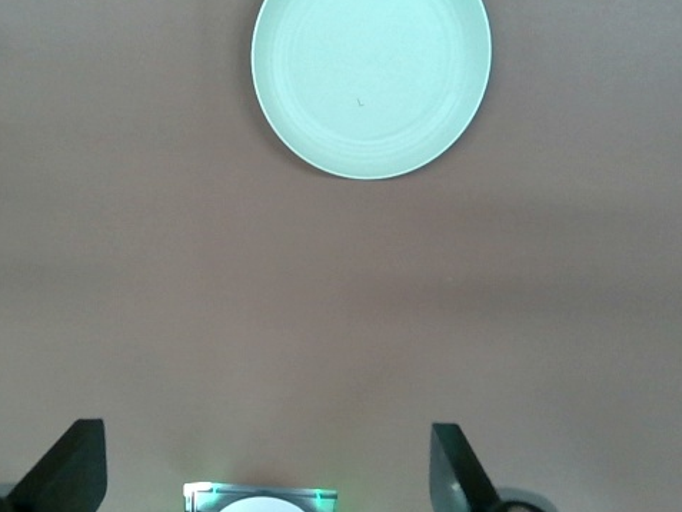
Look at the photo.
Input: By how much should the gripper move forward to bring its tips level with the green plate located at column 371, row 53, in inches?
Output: 15.6 inches
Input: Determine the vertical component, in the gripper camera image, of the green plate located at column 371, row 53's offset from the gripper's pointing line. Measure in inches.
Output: Up 7.5 inches
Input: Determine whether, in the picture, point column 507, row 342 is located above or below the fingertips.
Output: Above
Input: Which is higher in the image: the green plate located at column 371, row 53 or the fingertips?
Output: The green plate located at column 371, row 53
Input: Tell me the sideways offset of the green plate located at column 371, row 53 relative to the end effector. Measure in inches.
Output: Right 2.9 inches
